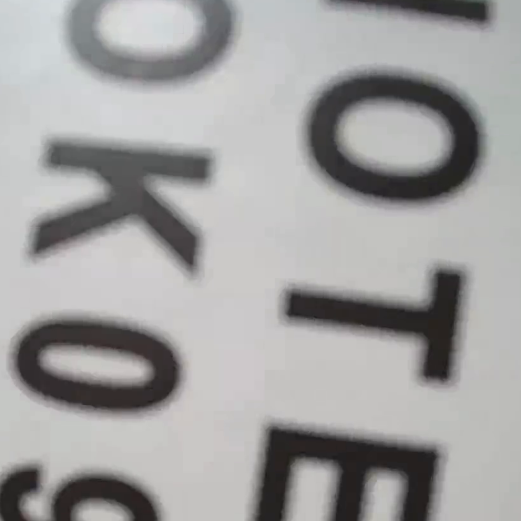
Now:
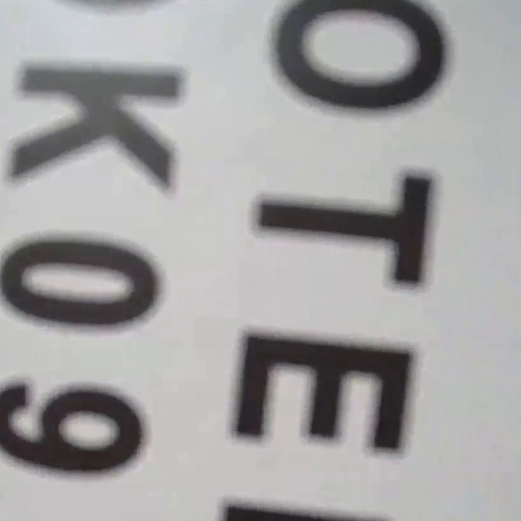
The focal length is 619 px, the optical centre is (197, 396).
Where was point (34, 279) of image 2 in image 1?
moved
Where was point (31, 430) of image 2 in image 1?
moved
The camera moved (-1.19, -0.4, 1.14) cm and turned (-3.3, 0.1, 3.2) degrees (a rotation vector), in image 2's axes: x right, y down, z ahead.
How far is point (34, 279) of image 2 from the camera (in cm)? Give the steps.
Match in image 1: it moved, so can't triangulate
Depth ~ 5.3 cm
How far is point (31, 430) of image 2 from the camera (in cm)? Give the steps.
Match in image 1: it moved, so can't triangulate
Depth ~ 5.3 cm
